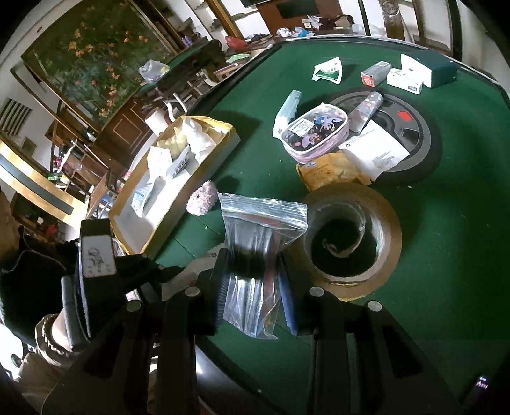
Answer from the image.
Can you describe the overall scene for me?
A dark gripper is reaching over a green-topped table, with a clear zip-top bag and a roll of brown tape close by. Small boxes, a round black device, a pouch and an open carton with crumpled wrappers are spread around the surface. Behind it is a cluttered room with wooden furniture and a large dark floral panel.
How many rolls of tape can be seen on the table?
There is one roll of tape on the table.
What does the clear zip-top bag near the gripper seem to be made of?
Clear, flexible plastic
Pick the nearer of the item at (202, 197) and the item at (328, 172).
item at (328, 172)
